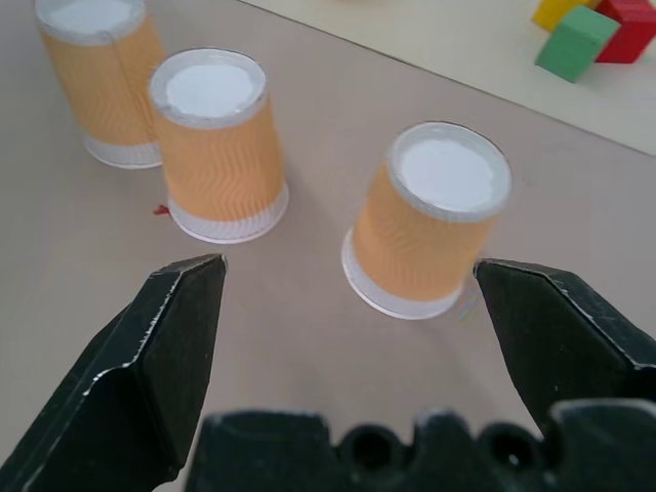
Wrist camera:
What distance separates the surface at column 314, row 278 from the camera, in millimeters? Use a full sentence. The estimated depth of the surface at column 314, row 278 from the camera is 233 mm.
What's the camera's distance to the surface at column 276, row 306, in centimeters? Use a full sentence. In camera coordinates, the surface at column 276, row 306 has a depth of 22.2 cm.
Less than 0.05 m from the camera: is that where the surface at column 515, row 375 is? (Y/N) N
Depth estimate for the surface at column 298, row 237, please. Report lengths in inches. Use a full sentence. The depth of the surface at column 298, row 237 is 9.7 in.
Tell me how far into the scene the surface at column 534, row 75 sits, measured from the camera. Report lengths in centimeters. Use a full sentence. Looking through the camera, the surface at column 534, row 75 is about 35.7 cm away.
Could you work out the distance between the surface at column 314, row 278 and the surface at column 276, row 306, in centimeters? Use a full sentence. The segment joining the surface at column 314, row 278 and the surface at column 276, row 306 has a length of 2.8 cm.
